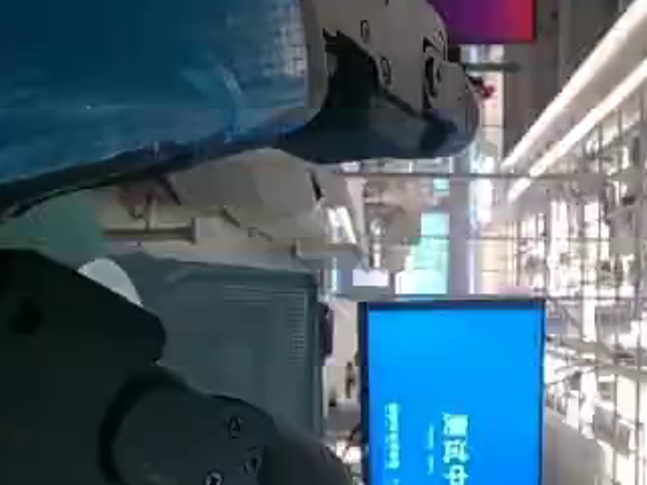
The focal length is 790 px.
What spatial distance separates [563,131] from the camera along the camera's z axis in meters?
5.658

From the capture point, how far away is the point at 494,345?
59.88 inches

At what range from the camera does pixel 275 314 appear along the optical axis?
1193mm

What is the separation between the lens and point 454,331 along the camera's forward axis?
152.8 centimetres

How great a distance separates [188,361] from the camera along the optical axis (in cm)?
125.1

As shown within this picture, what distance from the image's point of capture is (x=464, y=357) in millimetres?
1525

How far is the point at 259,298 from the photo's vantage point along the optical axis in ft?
3.928
